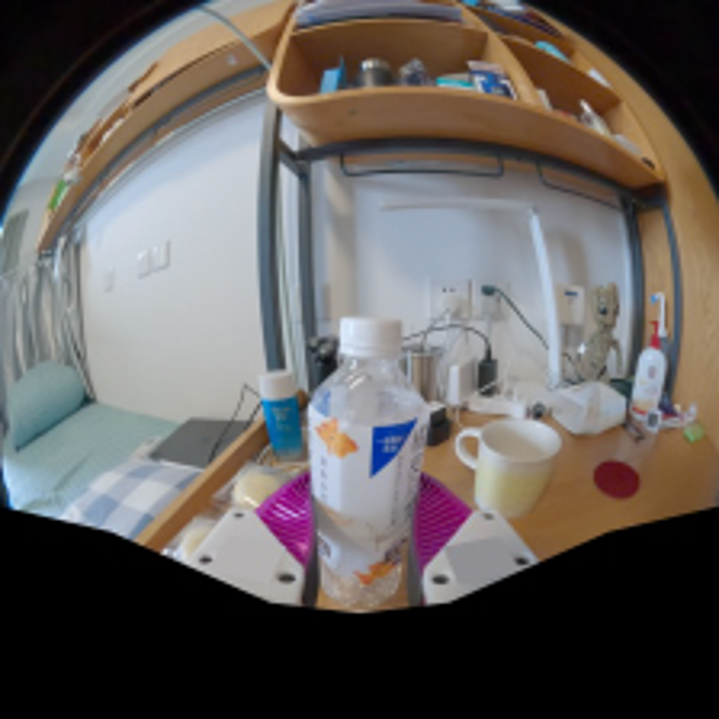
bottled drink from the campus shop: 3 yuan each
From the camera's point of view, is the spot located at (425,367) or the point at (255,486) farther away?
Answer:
spot located at (425,367)
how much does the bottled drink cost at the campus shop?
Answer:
it costs 3 yuan.
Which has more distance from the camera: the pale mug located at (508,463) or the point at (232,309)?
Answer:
point at (232,309)
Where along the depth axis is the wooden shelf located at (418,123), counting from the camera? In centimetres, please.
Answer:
32.1
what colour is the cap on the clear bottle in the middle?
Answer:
white
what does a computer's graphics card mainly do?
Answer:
it works out the images that get shown on the screen.
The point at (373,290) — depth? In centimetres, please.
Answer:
56.6
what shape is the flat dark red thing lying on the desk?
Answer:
round, like a disc
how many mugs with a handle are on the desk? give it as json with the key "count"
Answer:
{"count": 1}
